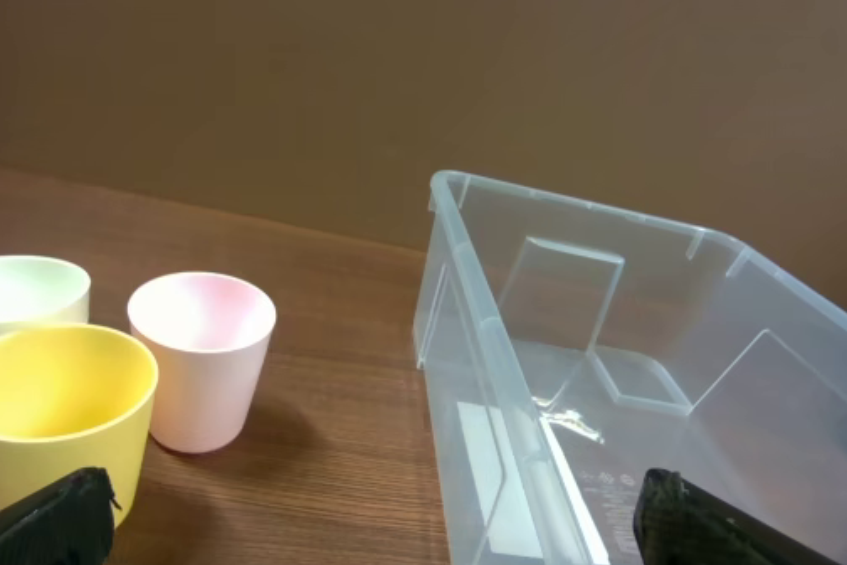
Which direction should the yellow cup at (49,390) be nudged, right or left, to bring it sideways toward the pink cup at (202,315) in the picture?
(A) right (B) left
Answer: (A)
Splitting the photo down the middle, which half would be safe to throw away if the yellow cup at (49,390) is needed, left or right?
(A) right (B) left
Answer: (A)
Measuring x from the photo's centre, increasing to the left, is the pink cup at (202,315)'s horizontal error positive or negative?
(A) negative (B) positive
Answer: (B)
